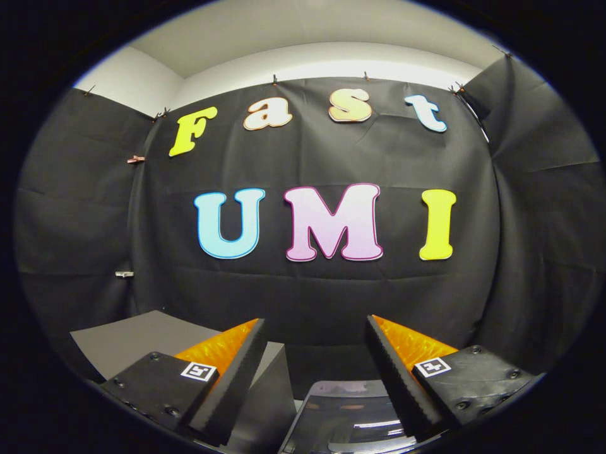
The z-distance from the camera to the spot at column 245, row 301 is 808 millimetres.
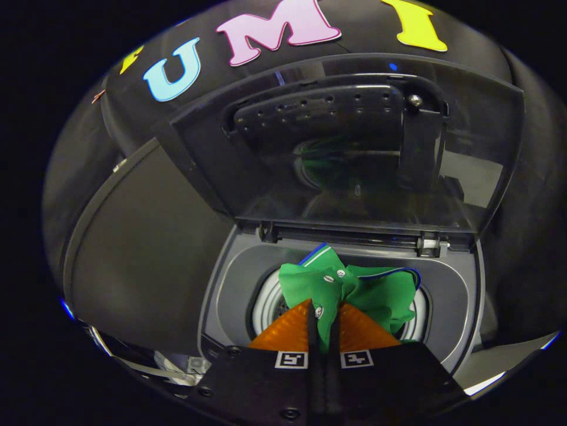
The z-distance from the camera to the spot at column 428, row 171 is 132 millimetres.
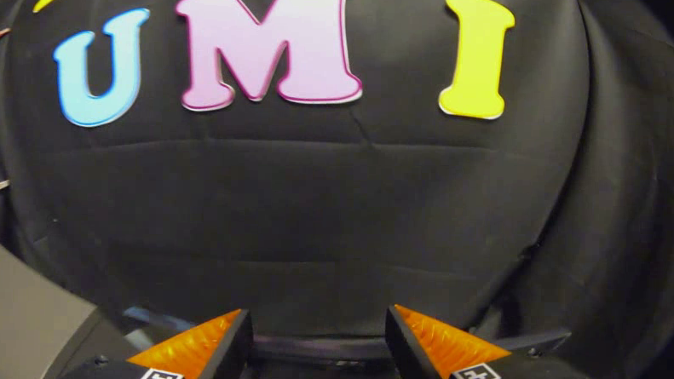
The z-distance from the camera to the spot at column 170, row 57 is 474 millimetres.
